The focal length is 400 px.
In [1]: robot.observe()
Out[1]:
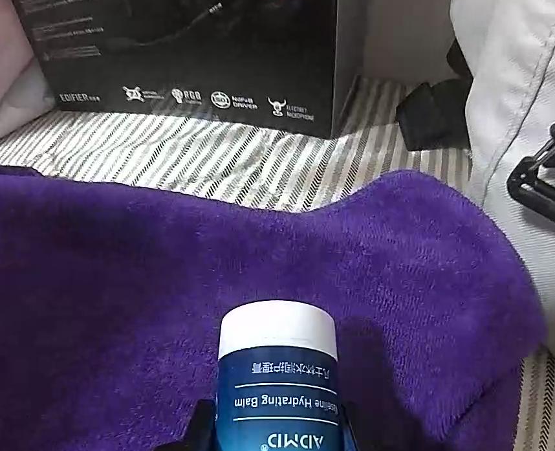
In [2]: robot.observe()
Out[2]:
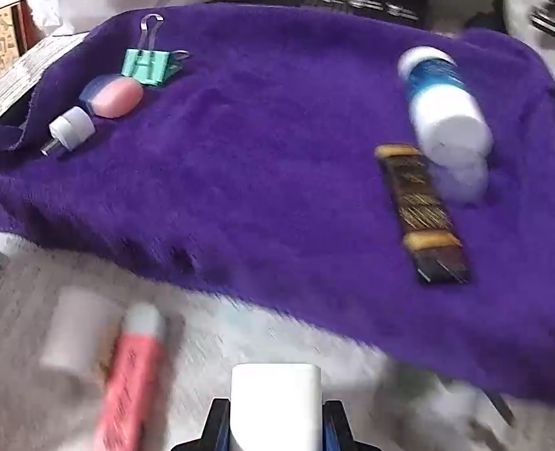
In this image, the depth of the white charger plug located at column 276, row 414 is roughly 10 cm.
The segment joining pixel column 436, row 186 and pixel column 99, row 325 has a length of 16 cm.
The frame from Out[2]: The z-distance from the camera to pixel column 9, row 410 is 13 cm.
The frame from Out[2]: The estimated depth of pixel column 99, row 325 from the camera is 14 cm.
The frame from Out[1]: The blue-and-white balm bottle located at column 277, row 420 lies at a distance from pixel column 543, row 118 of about 11 cm.
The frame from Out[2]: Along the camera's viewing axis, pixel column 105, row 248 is 17 cm out.
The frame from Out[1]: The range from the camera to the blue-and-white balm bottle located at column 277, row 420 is 8 cm.
